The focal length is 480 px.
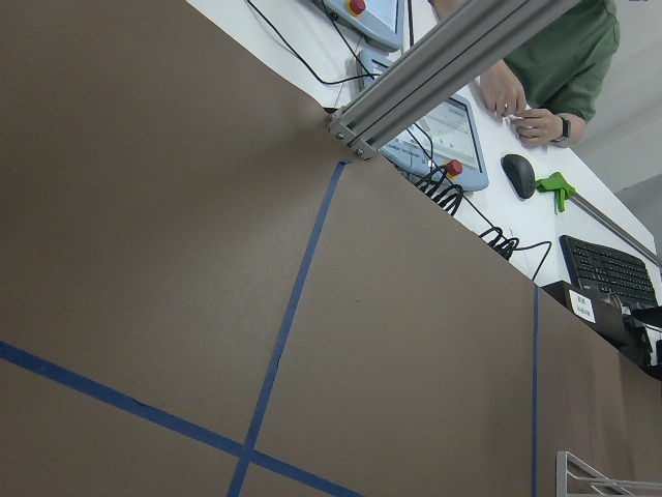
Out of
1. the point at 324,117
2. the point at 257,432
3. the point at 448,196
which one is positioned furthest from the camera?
the point at 448,196

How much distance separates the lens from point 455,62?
47.7cm

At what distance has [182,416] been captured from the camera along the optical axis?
0.372m

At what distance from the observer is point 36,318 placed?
0.335 m

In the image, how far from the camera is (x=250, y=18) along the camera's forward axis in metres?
0.735

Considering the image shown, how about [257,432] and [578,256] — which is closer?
[257,432]

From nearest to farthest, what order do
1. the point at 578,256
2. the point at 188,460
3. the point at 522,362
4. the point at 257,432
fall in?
the point at 188,460 → the point at 257,432 → the point at 522,362 → the point at 578,256

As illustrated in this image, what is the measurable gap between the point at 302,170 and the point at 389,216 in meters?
0.133

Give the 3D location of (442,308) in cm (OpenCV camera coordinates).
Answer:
(14.0, 7.2, 61.0)

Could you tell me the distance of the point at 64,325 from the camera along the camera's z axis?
34.4cm

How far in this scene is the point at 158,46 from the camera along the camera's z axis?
0.481 metres

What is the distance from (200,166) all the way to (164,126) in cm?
4.8

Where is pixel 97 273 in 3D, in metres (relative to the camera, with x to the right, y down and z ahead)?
(-0.180, 0.017, 0.371)

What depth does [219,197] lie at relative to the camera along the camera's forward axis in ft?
1.518

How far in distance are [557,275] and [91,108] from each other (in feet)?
3.138

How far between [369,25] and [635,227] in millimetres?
1097

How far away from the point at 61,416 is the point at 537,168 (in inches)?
44.81

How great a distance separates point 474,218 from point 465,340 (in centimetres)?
36.0

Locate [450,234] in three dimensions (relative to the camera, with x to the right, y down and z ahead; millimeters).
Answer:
(167, -24, 676)

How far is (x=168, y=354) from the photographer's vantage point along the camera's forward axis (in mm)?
382

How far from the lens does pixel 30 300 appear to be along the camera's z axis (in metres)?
0.337

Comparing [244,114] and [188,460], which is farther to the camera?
[244,114]

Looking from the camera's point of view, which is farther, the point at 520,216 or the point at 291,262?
the point at 520,216
